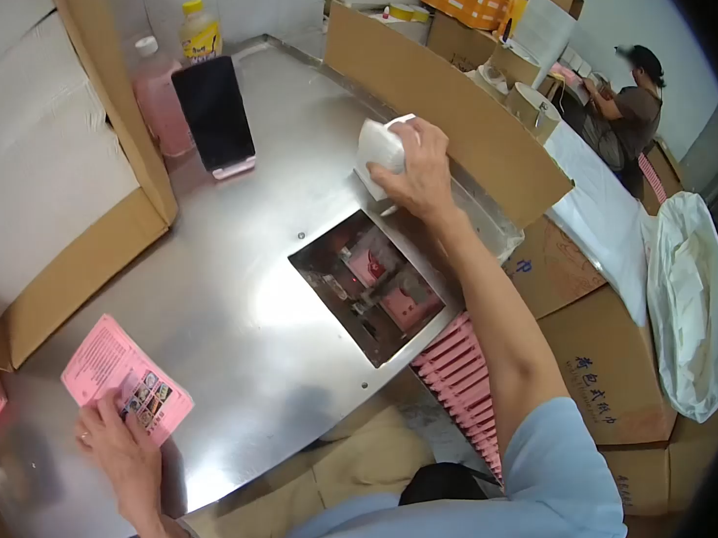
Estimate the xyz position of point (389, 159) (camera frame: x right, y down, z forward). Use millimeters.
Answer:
(43, -137, 361)

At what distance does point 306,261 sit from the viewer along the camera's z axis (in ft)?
1.449

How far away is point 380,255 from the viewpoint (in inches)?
19.71

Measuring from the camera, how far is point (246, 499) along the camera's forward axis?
0.361 meters

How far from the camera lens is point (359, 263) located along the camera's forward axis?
1.804 feet

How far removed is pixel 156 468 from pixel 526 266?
26.70 inches

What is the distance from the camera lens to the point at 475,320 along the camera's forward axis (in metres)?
0.342

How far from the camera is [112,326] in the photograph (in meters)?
0.272

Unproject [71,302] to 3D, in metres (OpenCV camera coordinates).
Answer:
(-0.388, 0.049, 0.267)

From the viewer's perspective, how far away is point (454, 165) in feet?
1.498

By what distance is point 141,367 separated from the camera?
26.6 centimetres

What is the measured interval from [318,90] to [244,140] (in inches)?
7.76

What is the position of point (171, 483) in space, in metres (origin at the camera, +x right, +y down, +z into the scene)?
(-0.203, 0.259, 0.233)

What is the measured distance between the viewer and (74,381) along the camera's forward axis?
0.226 m

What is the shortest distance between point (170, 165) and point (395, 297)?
44.0 cm
